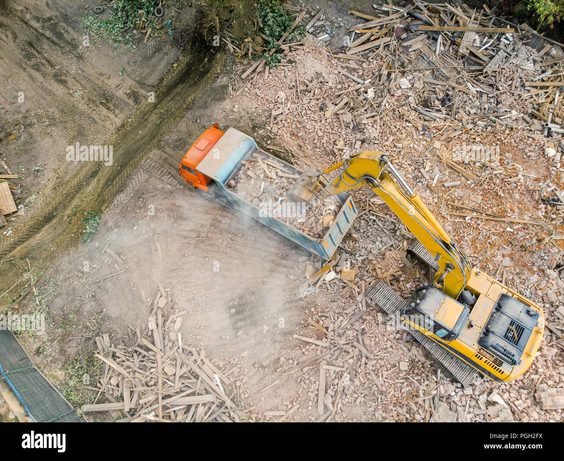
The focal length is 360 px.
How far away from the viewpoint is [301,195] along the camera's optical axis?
11.0 meters

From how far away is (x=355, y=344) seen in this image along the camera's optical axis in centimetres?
1106

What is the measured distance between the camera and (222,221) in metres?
13.1

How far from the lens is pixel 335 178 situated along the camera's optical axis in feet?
34.2

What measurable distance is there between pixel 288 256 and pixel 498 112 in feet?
33.3

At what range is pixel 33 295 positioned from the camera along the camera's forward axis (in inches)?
485

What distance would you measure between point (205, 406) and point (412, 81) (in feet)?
46.1

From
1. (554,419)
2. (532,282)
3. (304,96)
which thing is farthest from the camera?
(304,96)

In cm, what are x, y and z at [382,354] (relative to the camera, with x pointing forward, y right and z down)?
(1088, 304, 375)

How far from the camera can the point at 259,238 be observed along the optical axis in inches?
503

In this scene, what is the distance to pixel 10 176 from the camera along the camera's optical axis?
14.2 metres

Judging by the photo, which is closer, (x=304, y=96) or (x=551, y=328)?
(x=551, y=328)

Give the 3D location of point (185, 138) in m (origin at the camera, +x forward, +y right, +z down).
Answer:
(14.76, -3.95, -3.78)

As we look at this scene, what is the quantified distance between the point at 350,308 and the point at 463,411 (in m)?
4.15

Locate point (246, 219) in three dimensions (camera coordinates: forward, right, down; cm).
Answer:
(1299, -128, -39)

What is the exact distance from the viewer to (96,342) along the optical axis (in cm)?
1146

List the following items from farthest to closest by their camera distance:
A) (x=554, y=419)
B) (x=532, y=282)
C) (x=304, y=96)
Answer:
(x=304, y=96), (x=532, y=282), (x=554, y=419)

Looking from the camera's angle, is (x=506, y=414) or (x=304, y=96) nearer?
(x=506, y=414)

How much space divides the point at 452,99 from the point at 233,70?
9.18 m

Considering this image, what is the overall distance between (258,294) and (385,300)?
161 inches

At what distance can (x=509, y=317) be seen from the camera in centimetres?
954
